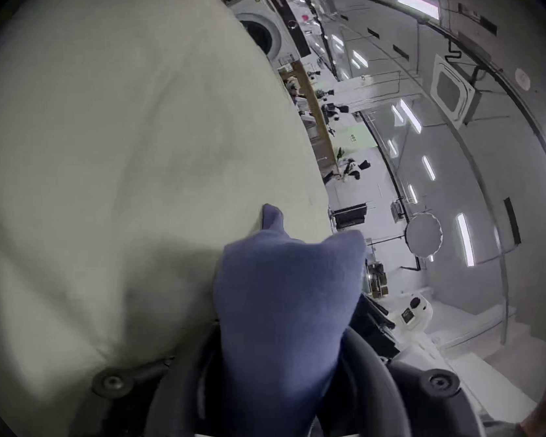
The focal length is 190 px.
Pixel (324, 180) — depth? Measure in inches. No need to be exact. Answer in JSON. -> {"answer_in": 173}
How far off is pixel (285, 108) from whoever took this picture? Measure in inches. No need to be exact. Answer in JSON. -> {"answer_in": 20}
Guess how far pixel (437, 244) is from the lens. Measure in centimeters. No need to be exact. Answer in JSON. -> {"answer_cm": 245}
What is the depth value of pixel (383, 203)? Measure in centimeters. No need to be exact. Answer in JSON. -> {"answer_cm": 721}
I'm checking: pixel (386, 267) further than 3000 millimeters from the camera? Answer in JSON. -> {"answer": true}
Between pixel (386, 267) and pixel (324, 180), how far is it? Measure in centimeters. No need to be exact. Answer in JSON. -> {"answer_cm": 592}
